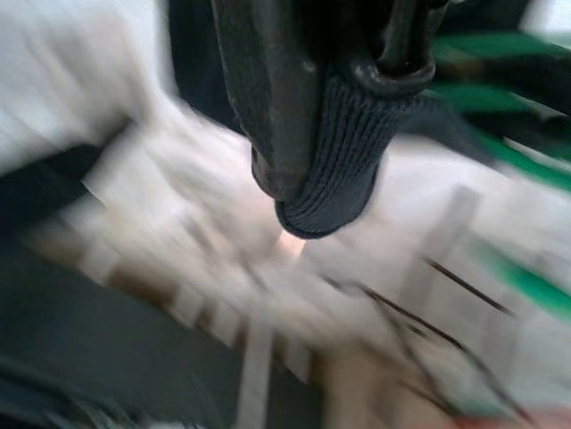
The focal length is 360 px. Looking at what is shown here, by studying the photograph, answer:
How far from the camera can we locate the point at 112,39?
0.92 meters

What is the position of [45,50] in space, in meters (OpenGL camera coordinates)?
(-0.646, 0.461, -0.965)

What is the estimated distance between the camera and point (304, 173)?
0.07 meters

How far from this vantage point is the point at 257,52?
6.8cm

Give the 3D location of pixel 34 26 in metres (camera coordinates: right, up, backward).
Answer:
(-0.652, 0.508, -0.933)

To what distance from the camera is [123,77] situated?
973mm

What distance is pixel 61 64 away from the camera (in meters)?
0.98

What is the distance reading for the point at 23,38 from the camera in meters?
0.96

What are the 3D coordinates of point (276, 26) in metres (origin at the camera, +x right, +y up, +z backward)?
(-0.001, 0.035, -0.063)

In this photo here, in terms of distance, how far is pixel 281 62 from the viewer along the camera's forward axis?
0.226 ft

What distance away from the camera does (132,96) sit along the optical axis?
100.2cm

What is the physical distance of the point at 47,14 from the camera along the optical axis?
0.91m
